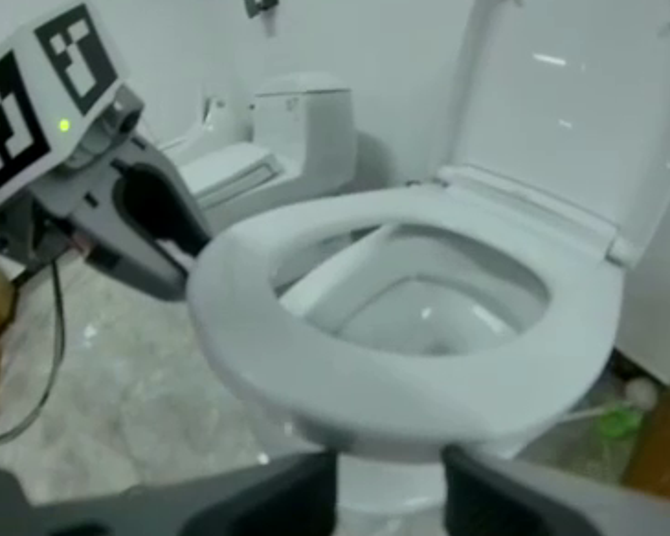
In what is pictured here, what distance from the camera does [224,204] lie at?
0.778 metres

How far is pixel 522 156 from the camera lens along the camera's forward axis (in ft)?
1.325

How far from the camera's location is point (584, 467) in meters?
0.381

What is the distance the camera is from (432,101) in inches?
29.88

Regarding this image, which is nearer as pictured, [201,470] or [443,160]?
[443,160]

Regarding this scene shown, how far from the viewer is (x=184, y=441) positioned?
0.639 m

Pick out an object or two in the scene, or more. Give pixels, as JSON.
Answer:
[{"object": "seat", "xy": [344, 390]}]

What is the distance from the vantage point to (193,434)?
2.143 feet

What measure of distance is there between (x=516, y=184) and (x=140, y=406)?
1147mm

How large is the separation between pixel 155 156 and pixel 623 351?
3.259ft

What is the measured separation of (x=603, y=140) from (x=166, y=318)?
1361 millimetres

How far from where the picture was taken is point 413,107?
2.699ft

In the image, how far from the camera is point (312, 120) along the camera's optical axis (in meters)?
0.791

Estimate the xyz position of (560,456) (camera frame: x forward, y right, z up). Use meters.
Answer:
(0.421, 0.530, -0.436)

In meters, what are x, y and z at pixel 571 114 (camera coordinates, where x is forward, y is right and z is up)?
(0.316, 0.345, 0.258)

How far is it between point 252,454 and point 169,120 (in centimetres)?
206.2

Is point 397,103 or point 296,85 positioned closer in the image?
point 296,85

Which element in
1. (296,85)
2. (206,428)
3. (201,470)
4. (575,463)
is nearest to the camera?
(575,463)
